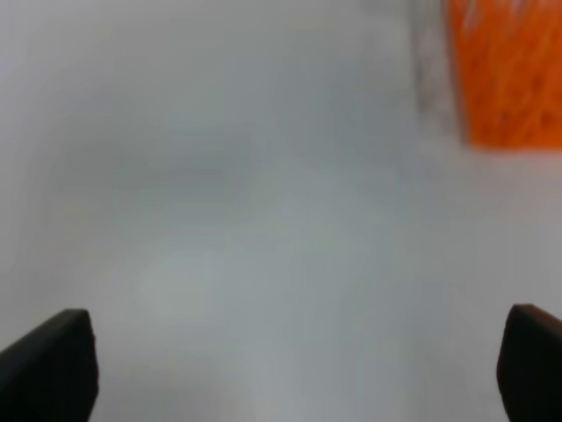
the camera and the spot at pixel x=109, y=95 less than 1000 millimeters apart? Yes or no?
yes
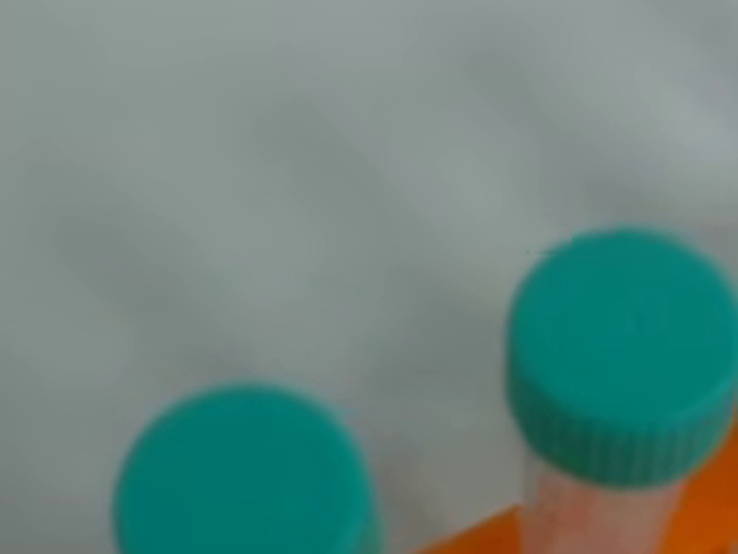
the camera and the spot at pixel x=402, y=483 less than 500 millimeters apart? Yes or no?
yes
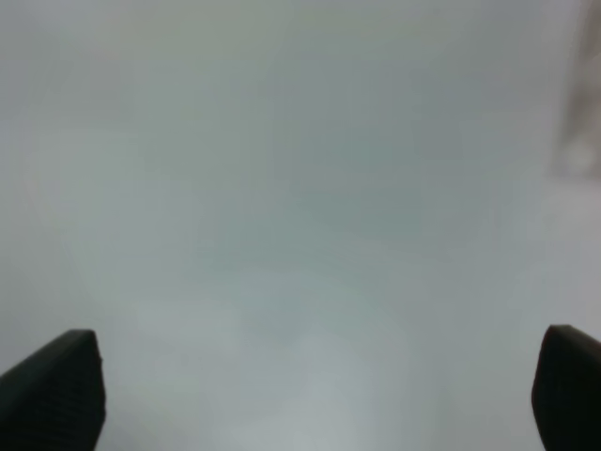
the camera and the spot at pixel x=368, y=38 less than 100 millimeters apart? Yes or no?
no
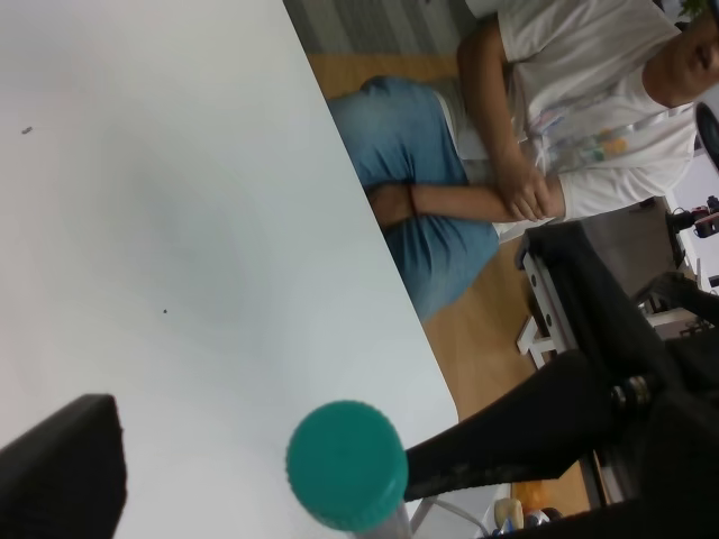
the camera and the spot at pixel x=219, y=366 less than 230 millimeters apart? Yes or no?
no
